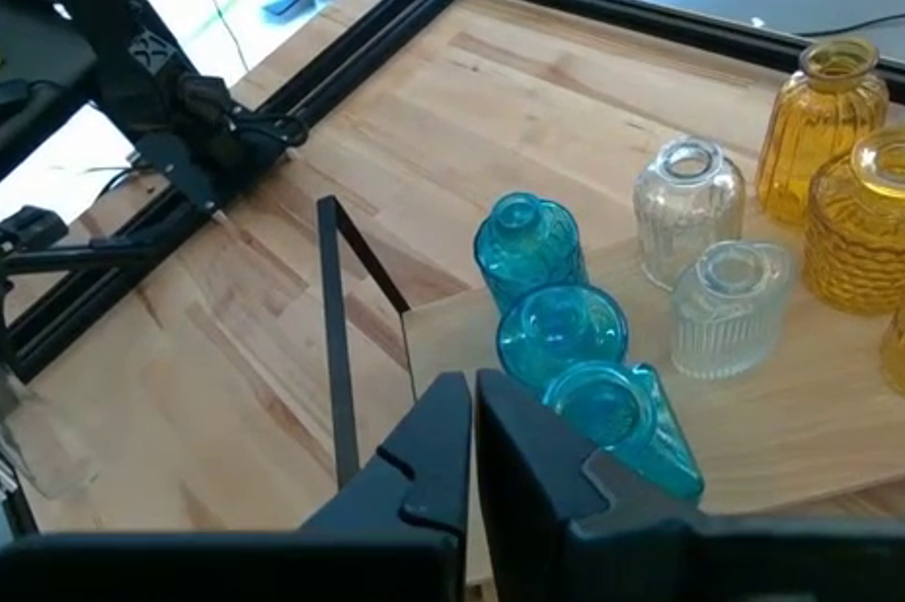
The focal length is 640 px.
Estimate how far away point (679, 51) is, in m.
0.597
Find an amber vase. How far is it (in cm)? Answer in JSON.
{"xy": [831, 102], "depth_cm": 34.5}
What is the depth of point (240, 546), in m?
0.035
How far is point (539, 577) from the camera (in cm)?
6.7
